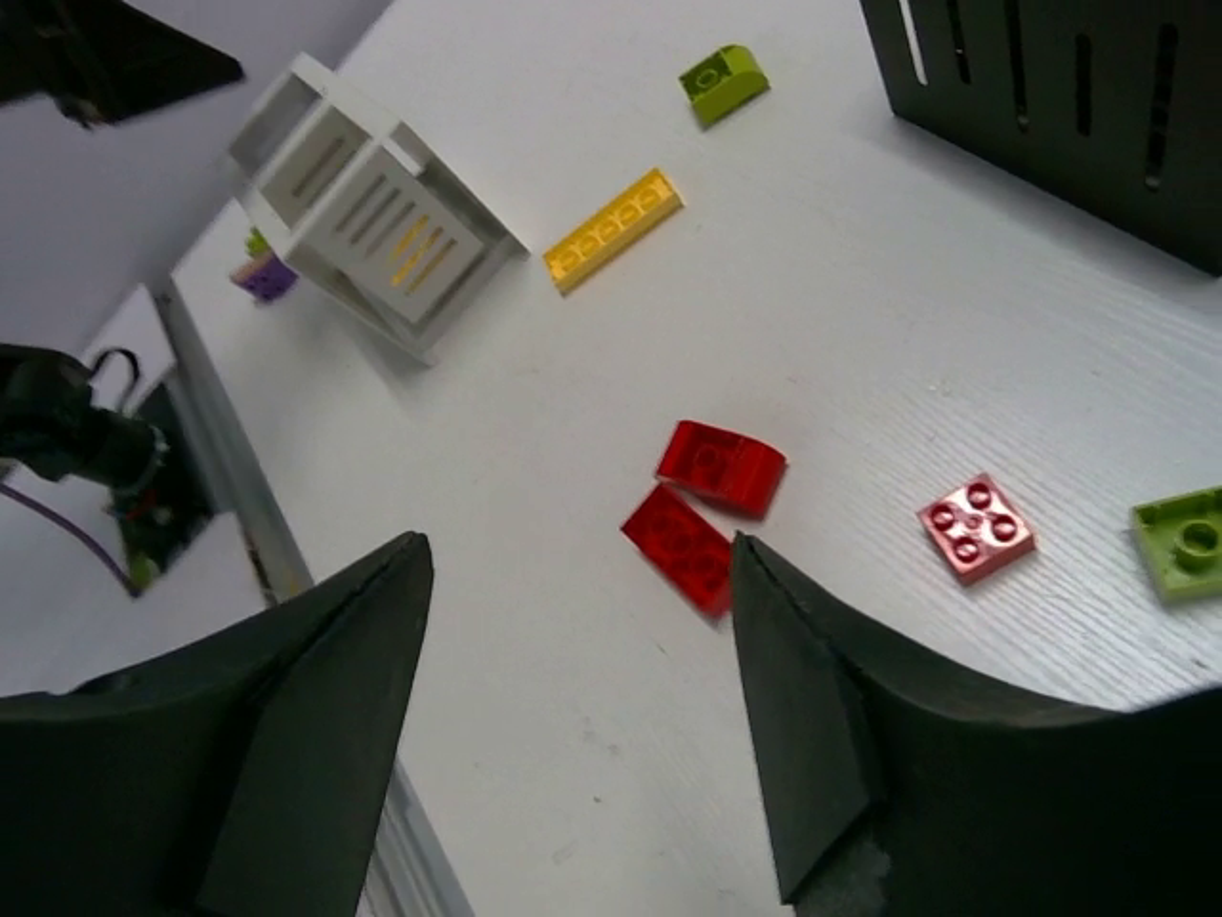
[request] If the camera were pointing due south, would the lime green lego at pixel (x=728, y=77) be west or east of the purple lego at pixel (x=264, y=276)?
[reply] West.
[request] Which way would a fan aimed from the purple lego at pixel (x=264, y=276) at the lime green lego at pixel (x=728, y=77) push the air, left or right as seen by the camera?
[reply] Right.
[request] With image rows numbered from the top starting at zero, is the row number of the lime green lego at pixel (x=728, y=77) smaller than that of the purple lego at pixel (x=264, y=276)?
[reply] Yes.
